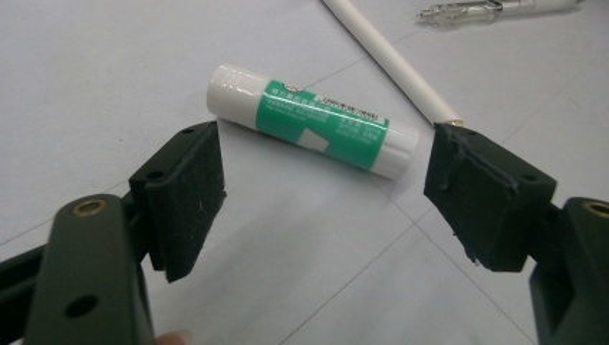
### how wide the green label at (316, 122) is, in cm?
2 centimeters.

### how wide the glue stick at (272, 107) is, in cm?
2 centimeters.

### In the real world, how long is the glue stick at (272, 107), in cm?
9 centimeters.

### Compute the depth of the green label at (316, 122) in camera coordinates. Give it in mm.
136 millimeters.

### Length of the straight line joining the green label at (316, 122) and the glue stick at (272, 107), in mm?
21 millimeters.

